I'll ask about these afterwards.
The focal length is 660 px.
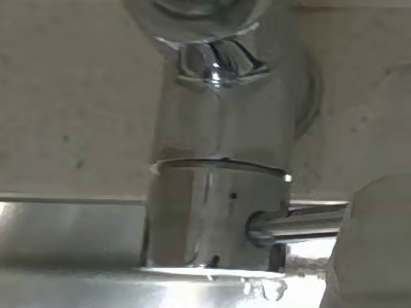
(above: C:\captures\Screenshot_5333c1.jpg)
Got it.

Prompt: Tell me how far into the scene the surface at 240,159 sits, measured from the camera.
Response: 8.3 inches

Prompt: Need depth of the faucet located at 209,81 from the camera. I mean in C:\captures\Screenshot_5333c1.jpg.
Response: 8.4 inches

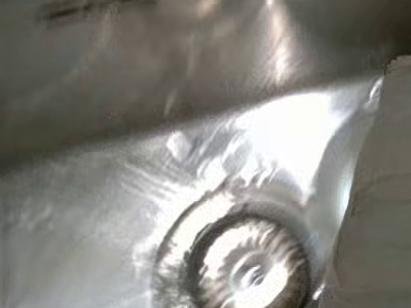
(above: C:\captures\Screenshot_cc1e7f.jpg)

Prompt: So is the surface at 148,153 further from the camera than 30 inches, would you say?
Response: no

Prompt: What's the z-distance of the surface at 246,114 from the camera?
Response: 17.6 inches

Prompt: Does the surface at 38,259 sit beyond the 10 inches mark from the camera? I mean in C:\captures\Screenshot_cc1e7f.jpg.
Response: yes

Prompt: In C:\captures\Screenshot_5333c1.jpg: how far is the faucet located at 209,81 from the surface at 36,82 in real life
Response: 4.8 inches

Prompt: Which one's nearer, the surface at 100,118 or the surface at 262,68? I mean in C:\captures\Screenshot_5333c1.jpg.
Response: the surface at 262,68

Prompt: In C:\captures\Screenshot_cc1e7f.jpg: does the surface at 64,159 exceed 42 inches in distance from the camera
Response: no

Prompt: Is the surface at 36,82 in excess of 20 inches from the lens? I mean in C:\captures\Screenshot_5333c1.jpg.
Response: no

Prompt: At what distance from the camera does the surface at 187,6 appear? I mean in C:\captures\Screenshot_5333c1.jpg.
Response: 7.7 inches

